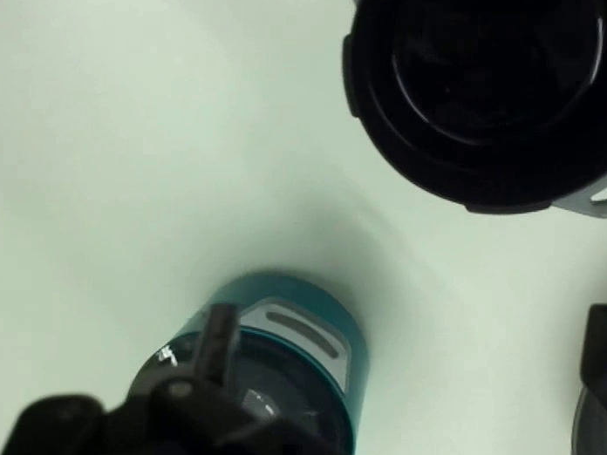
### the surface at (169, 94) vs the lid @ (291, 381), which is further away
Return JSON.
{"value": "surface at (169, 94)"}

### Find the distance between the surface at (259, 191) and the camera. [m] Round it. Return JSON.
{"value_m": 0.36}

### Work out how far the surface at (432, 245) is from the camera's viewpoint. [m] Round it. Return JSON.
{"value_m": 0.35}

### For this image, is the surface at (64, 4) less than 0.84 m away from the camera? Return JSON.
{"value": true}

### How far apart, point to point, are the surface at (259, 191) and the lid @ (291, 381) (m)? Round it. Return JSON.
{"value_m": 0.12}

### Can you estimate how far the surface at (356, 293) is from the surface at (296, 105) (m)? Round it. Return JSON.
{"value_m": 0.11}

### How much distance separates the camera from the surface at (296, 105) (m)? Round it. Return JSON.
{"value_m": 0.34}

